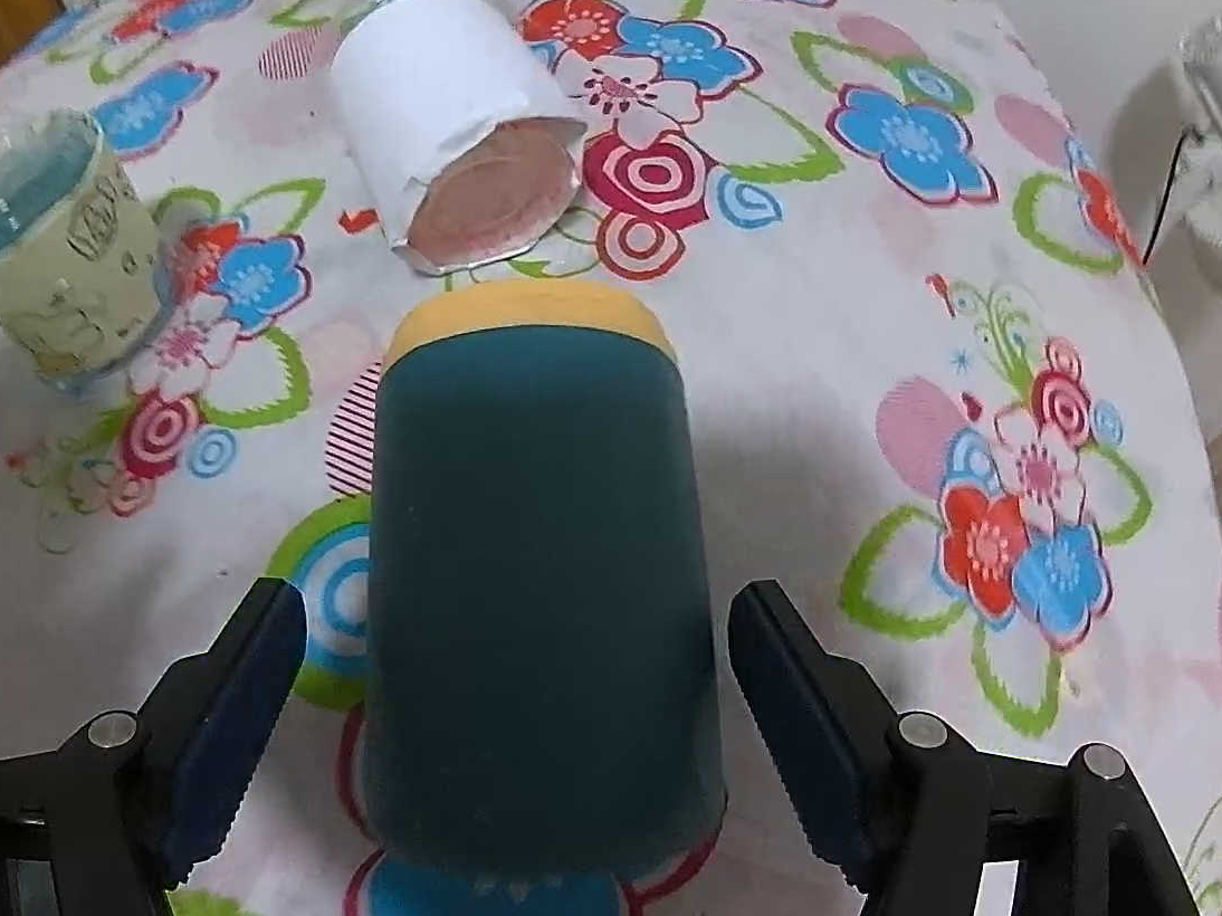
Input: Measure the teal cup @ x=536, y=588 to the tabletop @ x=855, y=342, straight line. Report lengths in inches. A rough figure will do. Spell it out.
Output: Six inches
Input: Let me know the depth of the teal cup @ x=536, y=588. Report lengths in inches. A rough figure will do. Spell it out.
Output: Four inches
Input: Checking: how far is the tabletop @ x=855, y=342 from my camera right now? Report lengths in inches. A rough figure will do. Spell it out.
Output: Eight inches
